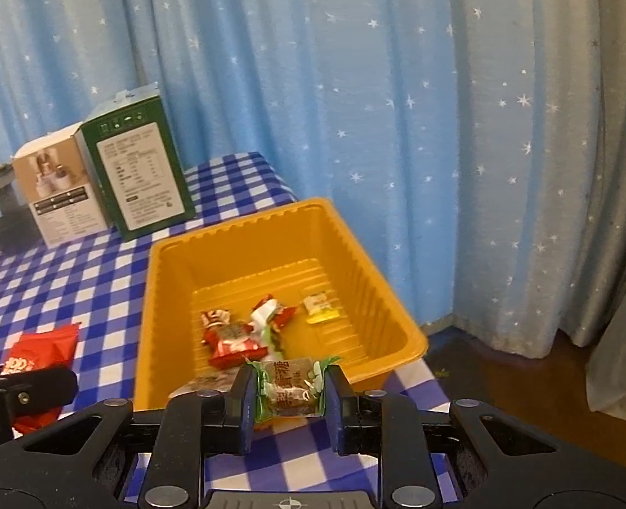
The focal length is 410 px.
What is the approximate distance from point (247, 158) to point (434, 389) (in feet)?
2.10

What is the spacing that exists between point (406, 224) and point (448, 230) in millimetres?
137

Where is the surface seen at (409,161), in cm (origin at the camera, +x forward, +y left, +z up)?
(96.5, -22.8, 21.9)

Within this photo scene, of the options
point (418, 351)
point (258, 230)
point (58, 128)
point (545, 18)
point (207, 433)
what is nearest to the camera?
point (207, 433)

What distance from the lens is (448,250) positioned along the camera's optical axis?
113.2 centimetres

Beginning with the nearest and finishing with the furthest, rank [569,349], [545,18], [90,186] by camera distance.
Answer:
[90,186] → [545,18] → [569,349]

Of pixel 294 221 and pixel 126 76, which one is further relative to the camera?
pixel 126 76

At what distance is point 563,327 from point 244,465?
1.27 meters

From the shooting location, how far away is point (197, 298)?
18.61 inches

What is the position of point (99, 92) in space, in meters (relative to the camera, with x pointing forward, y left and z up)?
(0.726, 0.419, 0.330)

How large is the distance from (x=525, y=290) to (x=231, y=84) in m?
0.92

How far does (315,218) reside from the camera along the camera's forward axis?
1.596ft

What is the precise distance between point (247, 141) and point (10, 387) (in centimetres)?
85.2

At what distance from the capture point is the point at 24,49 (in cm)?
72.1

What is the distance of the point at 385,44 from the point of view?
0.79m

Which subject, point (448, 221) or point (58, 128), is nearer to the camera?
point (58, 128)

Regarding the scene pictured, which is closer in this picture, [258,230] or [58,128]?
[258,230]

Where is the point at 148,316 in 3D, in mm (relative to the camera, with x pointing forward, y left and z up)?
(358, 147, -55)

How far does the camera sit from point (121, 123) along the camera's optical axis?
533mm

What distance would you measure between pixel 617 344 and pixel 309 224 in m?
0.99

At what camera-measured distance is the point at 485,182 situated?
3.122 ft

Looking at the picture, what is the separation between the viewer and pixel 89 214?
0.65 m

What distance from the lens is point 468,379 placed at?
1.18 meters
